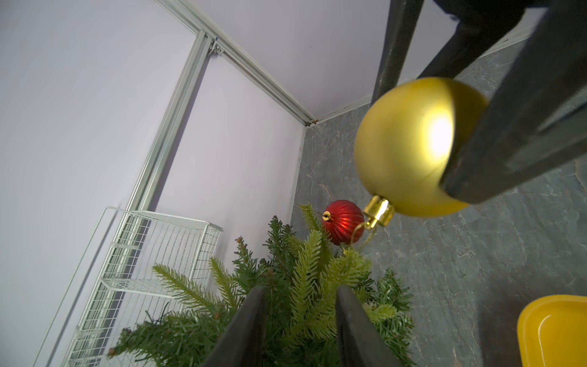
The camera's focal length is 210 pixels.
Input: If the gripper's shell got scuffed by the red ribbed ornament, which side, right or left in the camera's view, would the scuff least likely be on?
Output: left
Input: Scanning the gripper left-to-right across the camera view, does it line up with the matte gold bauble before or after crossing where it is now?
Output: after
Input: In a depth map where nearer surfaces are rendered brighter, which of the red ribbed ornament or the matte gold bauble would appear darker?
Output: the red ribbed ornament
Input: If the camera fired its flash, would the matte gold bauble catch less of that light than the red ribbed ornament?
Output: no
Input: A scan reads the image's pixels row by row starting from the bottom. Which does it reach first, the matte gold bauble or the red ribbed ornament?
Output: the red ribbed ornament
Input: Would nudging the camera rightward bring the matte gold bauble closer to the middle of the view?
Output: yes
